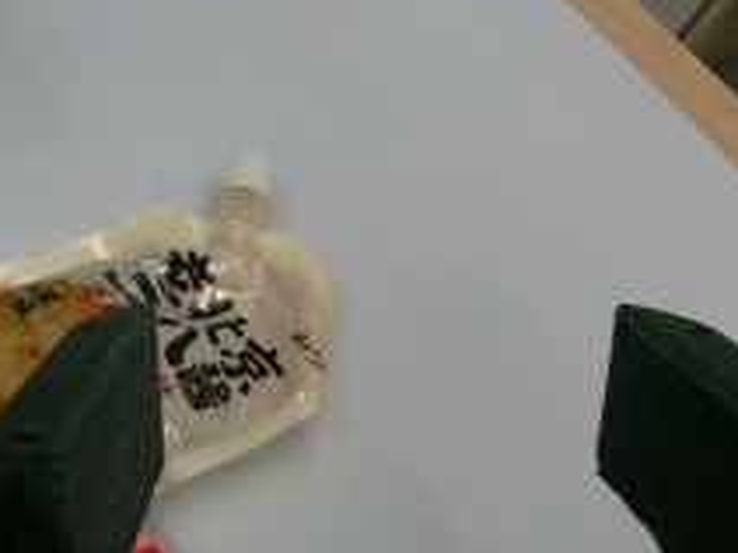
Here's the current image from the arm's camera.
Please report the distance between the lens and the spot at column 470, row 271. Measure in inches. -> Approximately 12 in.
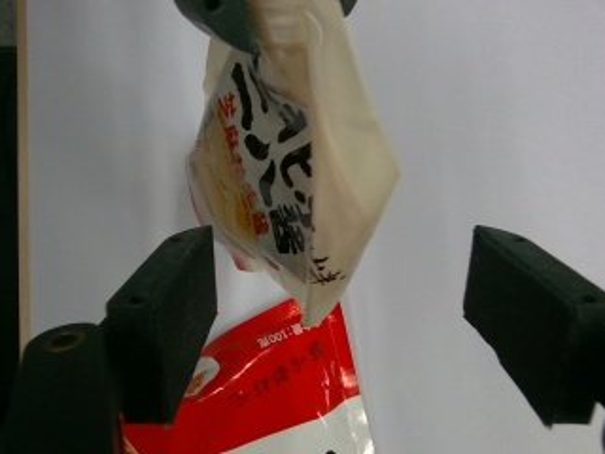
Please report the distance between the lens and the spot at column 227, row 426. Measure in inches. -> Approximately 8 in.
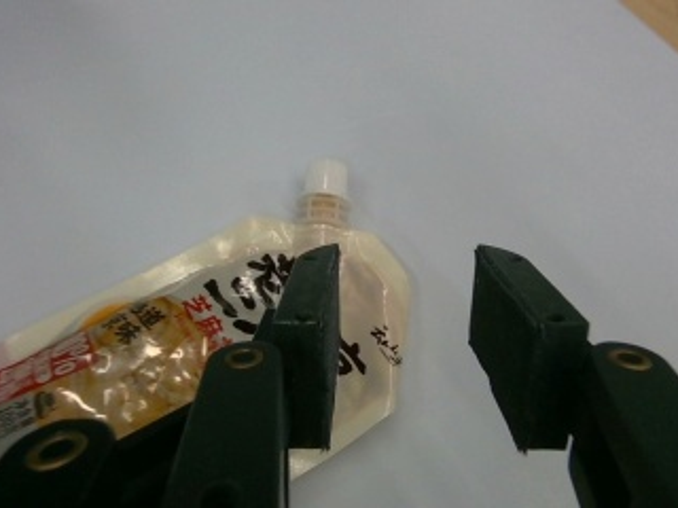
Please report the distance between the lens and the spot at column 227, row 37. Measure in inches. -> Approximately 9 in.
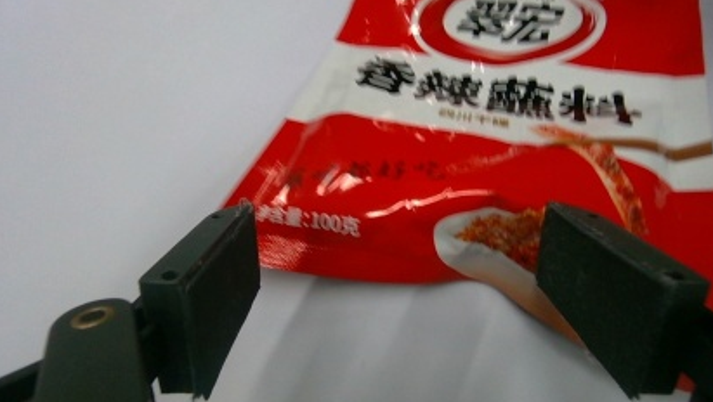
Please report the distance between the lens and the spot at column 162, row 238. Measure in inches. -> Approximately 6 in.
